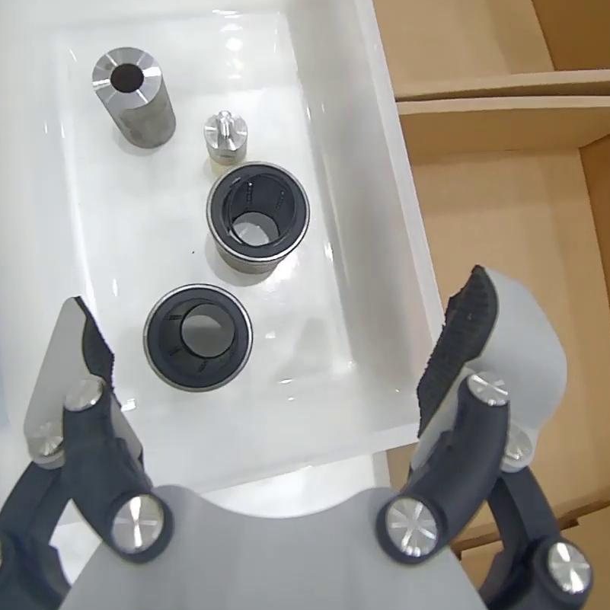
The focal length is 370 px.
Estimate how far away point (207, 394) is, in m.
0.239
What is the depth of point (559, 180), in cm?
28.5
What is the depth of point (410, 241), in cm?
16.3
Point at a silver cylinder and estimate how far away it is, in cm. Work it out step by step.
Position in the image: (136, 94)
Endpoints: (106, 112), (164, 83)
Apparent size = √((164 − 106)² + (112 − 83)²) = 65 px
True size ≈ 3.5 cm
Depth = focal length × true size / apparent size = 370 × 3.5 / 65 = 19.9 cm
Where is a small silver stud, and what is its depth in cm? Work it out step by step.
Position in the image: (225, 135)
Endpoints: (205, 138), (247, 138)
Apparent size = 247 − 205 = 42 px
True size ≈ 2.3 cm
Depth = focal length × true size / apparent size = 370 × 2.3 / 42 = 20.3 cm
